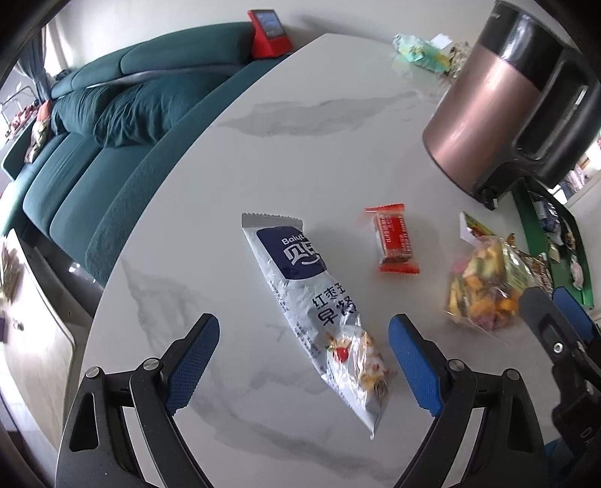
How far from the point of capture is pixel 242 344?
141mm

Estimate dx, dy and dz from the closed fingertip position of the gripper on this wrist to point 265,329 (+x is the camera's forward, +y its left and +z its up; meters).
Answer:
(0.016, 0.024, -0.015)

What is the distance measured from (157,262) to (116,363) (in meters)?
0.091

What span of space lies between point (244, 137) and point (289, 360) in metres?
0.211

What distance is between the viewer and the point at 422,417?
0.126m

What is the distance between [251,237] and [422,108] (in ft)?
1.178

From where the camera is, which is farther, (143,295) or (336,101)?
(336,101)

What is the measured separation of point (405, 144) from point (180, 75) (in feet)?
2.850

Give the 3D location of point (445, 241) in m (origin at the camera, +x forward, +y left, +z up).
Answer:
(0.187, -0.135, 0.012)

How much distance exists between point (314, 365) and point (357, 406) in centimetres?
4.3

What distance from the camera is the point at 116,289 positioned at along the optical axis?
14.3cm

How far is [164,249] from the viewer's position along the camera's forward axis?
161 millimetres

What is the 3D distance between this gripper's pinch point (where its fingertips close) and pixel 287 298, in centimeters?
1.2

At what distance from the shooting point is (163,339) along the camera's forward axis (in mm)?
135

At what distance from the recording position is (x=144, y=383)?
0.181ft

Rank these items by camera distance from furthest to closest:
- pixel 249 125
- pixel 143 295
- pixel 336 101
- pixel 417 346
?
pixel 336 101
pixel 249 125
pixel 143 295
pixel 417 346

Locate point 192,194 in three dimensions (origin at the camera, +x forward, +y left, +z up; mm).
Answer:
(182, 96, 52)

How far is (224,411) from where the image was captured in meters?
0.121

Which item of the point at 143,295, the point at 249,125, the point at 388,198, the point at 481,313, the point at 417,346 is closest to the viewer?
the point at 417,346

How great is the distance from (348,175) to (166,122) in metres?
0.780

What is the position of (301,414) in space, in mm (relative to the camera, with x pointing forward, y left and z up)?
(126, 0, -106)

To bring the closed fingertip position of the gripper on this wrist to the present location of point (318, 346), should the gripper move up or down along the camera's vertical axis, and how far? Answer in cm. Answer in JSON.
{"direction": "down", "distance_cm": 2.1}

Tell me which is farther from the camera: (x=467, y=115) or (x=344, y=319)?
(x=467, y=115)

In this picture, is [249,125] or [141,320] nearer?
[141,320]

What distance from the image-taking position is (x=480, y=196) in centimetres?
19.6

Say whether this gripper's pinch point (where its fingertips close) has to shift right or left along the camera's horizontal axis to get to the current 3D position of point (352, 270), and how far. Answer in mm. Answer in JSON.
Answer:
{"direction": "right", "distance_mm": 38}

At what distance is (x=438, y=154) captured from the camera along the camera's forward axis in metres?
0.219
